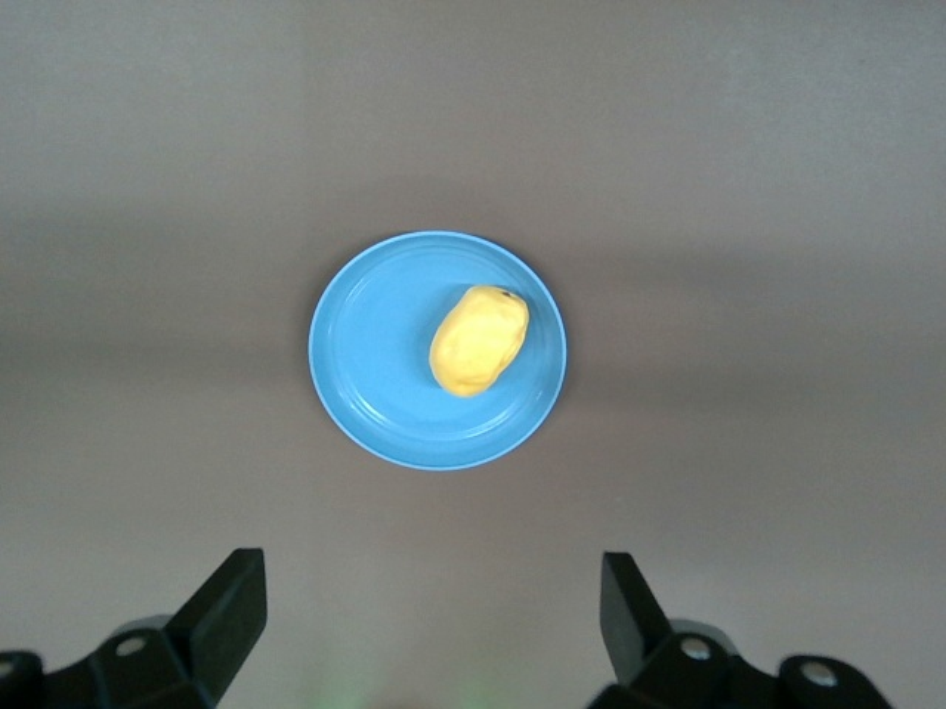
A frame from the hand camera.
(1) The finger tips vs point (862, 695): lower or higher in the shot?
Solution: higher
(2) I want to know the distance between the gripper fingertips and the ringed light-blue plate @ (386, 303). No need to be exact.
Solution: 0.30 m
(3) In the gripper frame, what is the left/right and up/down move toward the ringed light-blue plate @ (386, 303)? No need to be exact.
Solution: left 0.06 m, then up 0.07 m
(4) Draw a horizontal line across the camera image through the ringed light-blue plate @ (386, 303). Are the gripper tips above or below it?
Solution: below
